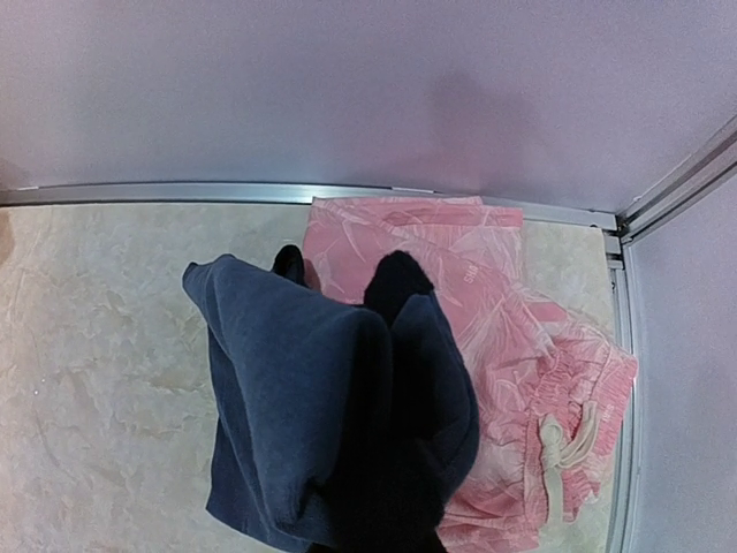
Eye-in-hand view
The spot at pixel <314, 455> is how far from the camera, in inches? 3.4in
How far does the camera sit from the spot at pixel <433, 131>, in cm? 29.9cm
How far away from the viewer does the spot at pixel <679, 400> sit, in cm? 30.6cm
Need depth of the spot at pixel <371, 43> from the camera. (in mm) 213mm
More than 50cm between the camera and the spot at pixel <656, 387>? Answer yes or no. No
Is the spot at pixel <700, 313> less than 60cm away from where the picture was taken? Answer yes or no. Yes
